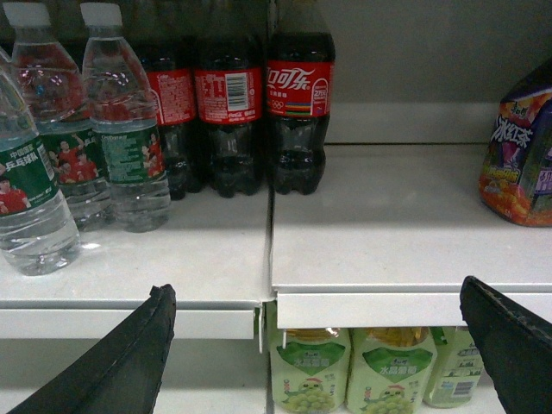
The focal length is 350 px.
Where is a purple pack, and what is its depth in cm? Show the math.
Location: (517, 154)
Edge pixels: (515, 86), (515, 223)
Apparent span = 223 - 86 = 137 px
True span ≈ 14.7 cm
Distance = focal length * true span / apparent span = 350 * 14.7 / 137 = 37.6 cm
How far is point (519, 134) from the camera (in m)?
0.357
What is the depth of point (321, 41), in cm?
36.8
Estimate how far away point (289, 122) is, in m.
0.398
